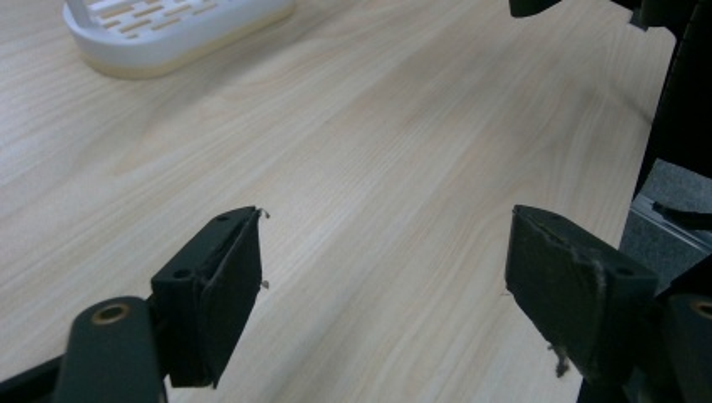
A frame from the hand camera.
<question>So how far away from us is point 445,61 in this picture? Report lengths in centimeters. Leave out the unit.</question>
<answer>29.5</answer>
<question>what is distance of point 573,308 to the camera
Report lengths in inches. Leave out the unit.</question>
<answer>2.9</answer>
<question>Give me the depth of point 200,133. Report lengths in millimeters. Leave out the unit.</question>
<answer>206</answer>
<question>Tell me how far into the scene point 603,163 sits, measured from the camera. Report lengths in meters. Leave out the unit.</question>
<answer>0.260</answer>
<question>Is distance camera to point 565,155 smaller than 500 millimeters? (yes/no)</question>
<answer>yes</answer>
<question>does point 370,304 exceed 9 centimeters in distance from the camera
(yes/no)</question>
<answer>yes</answer>
